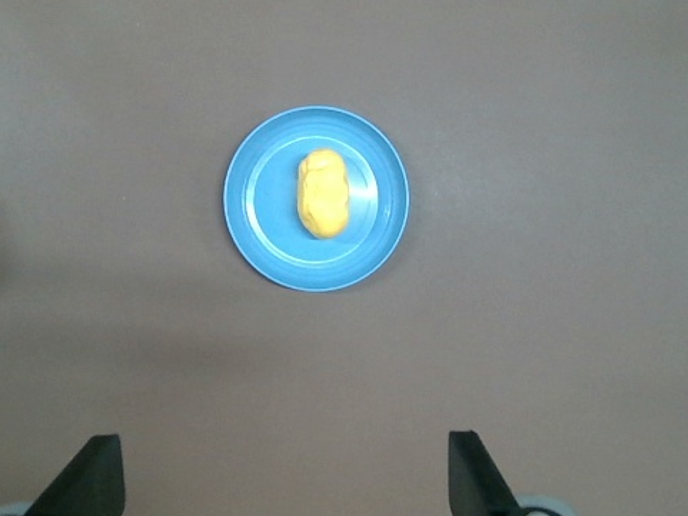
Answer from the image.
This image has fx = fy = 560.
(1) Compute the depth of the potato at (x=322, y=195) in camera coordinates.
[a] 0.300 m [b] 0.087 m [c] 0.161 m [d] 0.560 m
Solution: [d]
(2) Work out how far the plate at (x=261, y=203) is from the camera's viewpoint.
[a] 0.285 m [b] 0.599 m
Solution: [b]
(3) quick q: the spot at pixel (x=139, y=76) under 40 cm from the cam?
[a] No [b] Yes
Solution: [a]
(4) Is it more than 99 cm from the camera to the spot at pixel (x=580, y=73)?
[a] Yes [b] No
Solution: [b]
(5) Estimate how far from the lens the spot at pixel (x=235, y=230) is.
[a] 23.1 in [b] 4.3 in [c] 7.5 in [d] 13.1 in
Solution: [a]
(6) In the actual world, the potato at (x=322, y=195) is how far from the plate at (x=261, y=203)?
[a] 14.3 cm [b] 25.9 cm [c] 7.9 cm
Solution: [c]
